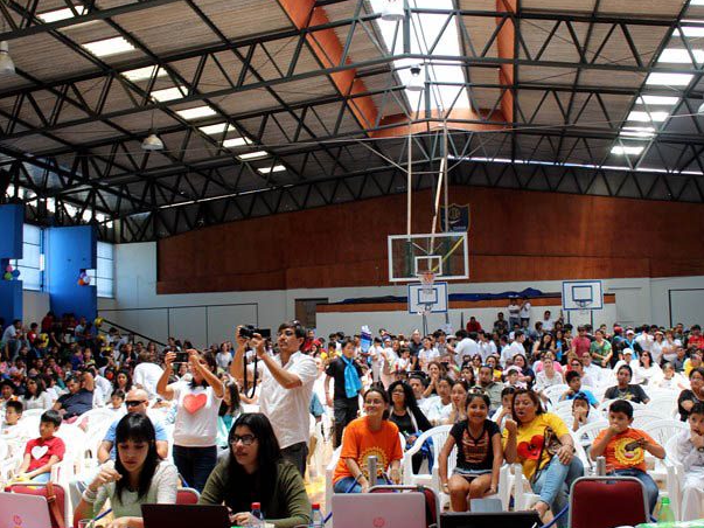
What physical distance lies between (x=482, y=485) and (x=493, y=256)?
2197 centimetres

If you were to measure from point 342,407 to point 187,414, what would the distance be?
3.42 m

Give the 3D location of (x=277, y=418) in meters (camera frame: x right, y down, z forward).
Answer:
(-0.50, 1.05, 5.52)

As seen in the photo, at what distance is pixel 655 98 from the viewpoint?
58.6 ft

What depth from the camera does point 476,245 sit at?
2732 centimetres

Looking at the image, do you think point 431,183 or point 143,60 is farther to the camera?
point 431,183

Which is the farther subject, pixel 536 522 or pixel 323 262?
pixel 323 262

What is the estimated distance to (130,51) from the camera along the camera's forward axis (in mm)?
14594

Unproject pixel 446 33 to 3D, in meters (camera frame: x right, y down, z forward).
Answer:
(1.96, -4.78, 16.91)

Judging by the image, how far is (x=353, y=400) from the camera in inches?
369

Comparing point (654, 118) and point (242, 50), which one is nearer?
point (242, 50)

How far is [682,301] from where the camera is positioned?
25.9 meters

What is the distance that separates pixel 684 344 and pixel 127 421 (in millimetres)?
16473

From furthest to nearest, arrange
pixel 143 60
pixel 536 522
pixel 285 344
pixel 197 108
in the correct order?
pixel 197 108 > pixel 143 60 > pixel 285 344 > pixel 536 522

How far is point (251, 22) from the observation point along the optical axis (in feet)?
46.7

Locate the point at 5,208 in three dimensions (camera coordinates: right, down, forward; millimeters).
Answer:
(-8263, -1322, 19453)

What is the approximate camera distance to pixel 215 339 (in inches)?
1118

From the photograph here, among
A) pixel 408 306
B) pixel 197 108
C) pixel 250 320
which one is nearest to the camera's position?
pixel 197 108

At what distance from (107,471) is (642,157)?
2076 centimetres

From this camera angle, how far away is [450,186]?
27.2 metres

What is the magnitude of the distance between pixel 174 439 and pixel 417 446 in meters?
2.02

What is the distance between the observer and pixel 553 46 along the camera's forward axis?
15.4 meters

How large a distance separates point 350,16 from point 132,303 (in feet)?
54.9
